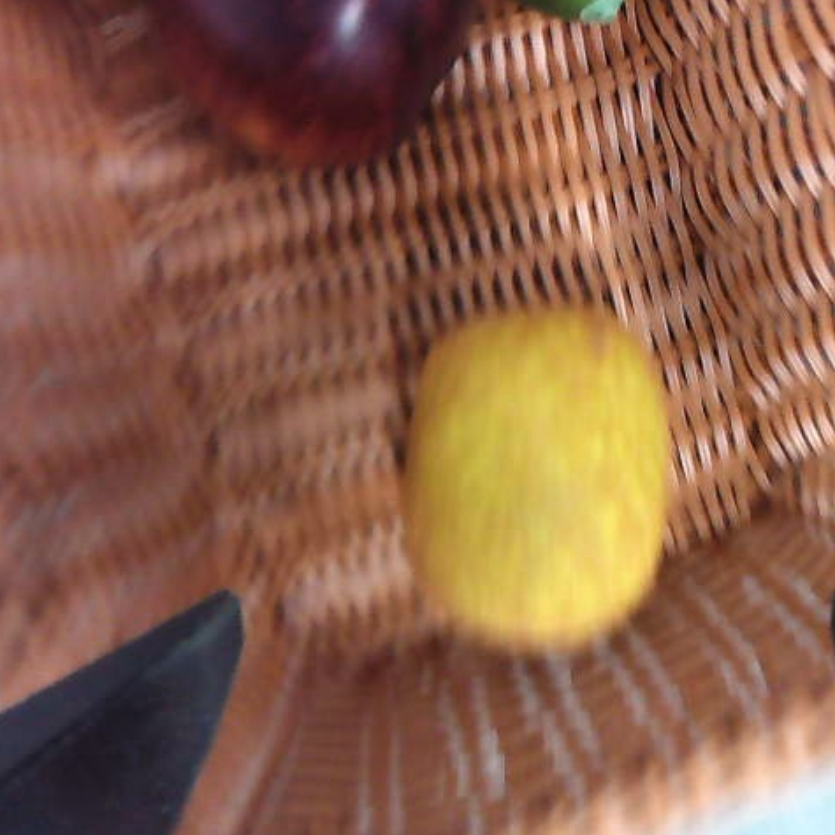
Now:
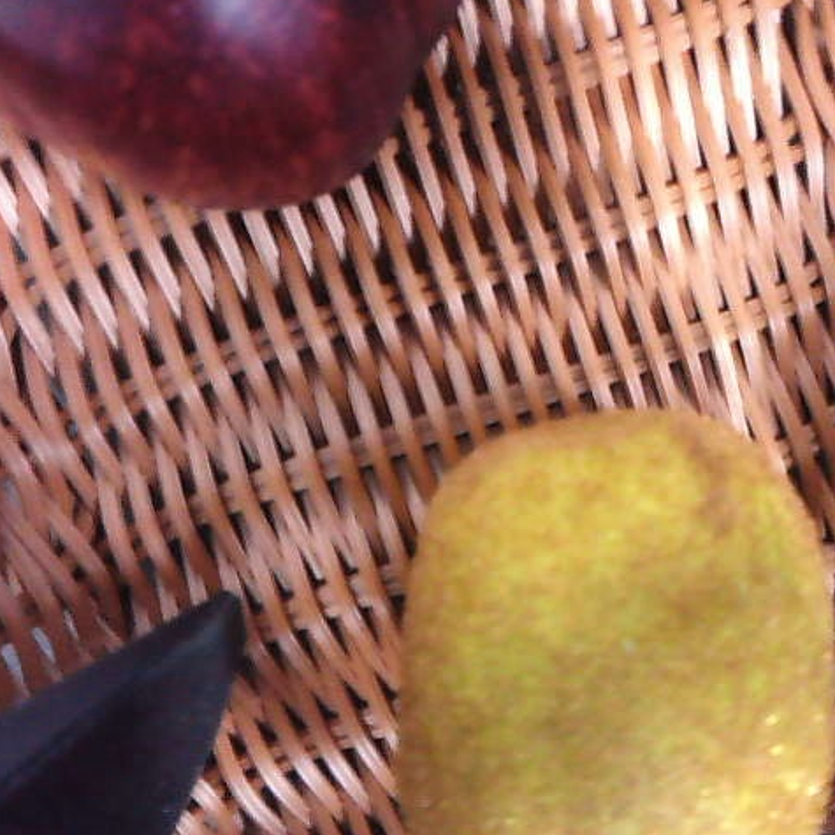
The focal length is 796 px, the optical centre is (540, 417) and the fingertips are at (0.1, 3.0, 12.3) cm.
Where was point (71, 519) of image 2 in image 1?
[176, 387]
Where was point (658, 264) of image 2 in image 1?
[575, 232]
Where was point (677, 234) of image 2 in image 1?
[587, 213]
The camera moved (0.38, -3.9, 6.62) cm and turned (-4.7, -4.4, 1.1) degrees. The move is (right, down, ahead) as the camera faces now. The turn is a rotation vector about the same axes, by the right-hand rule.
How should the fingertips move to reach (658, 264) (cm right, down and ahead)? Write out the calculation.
In image 1: (575, 232)
Lens distortion: small
Corrected for the turn = (575, 232) rotated by (4.7, 4.4, -1.1) degrees = (634, 159)
Parallax in y = 159 - 264 = -105 px
Pixels from centre = 159 - 417 = -258 px
Depth = (focal length * move down - pixels from centre * move ahead) / parallax = (796 * (-3.9) - (-258) * 6.62) / (-105) = (-3104.4 - (-1707.96)) / (-105) = -1396.44 / (-105) = 13.3 cm
Right of the camera = (x - centre x) * depth / focal length = (658 - 540) * 13.3 / 796 = 2.0 cm
Down from the camera = (y - centre y) * depth / focal length = (264 - 417) * 13.3 / 796 = -2.6 cm
From the fingertips = (right, down, depth) - fingertips = (2.0, -2.6, 13.3) - (0.1, 3.0, 12.3) = (1.9, -5.6, 1.0) cm
Would closing now pinch that exact spot? no
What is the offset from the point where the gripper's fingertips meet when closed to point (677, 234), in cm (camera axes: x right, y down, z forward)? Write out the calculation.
In image 1: (587, 213)
Lens distortion: small
Corrected for the turn = (587, 213) rotated by (4.7, 4.4, -1.1) degrees = (646, 138)
Parallax in y = 138 - 234 = -96 px
Pixels from centre = 138 - 417 = -279 px
Depth = (focal length * move down - pixels from centre * move ahead) / parallax = (796 * (-3.9) - (-279) * 6.62) / (-96) = (-3104.4 - (-1846.98)) / (-96) = -1257.42 / (-96) = 13.1 cm
Right of the camera = (x - centre x) * depth / focal length = (677 - 540) * 13.1 / 796 = 2.3 cm
Down from the camera = (y - centre y) * depth / focal length = (234 - 417) * 13.1 / 796 = -3.0 cm
From the fingertips = (right, down, depth) - fingertips = (2.3, -3.0, 13.1) - (0.1, 3.0, 12.3) = (2.2, -6.0, 0.8) cm
Would closing now pinch that exact spot? no
